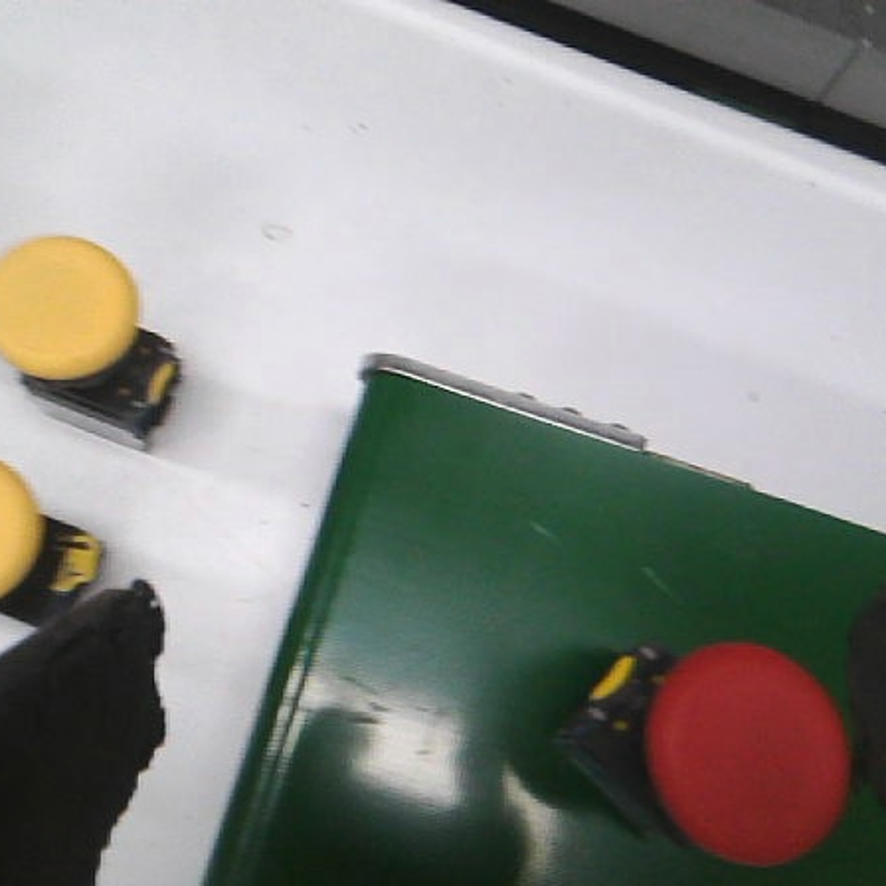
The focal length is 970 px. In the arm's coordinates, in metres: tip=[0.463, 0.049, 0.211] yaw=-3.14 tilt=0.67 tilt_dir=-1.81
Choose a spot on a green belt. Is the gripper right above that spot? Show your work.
Green belt: pixel (477, 655)
Going straight down, the gripper lands at: (393, 717)
Gap right in the image ≈ 0.020 m
Gap up in the image ≈ 0.015 m
Image right, in the arm's axes = (cos(yaw), sin(yaw)) = (cos(-3.14), sin(-3.14)) = (-1.000, -0.002)
Image up, in the arm's axes = (-sin(yaw), cos(yaw)) = (0.002, -1.000)
Move = gap right × image right + gap up × image up = 0.020 × (-1.000, -0.002) + 0.015 × (0.002, -1.000) = (-0.020, -0.015) m
Target = tip + move = (0.463, 0.049) + (-0.020, -0.015) = (0.443, 0.034) m
Distance to move = √((-0.020)² + (-0.015)²) = 0.025 m
Lined up (within 0.02 m)? 0.025 ≥ 0.02, so no
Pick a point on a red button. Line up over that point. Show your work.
Red button: pixel (742, 752)
Going straight down, the gripper lands at: (393, 717)
Gap right in the image ≈ 0.053 m
Gap up in the image ≈ -0.005 m
Image right, in the arm's axes = (cos(yaw), sin(yaw)) = (cos(-3.14), sin(-3.14)) = (-1.000, -0.002)
Image up, in the arm's axes = (-sin(yaw), cos(yaw)) = (0.002, -1.000)
Move = gap right × image right + gap up × image up = 0.053 × (-1.000, -0.002) + (-0.005) × (0.002, -1.000) = (-0.053, 0.005) m
Target = tip + move = (0.463, 0.049) + (-0.053, 0.005) = (0.410, 0.054) m
Distance to move = √((-0.053)² + 0.005²) = 0.053 m
Lined up to begin with (within 0.02 m)? 0.053 ≥ 0.02, so no
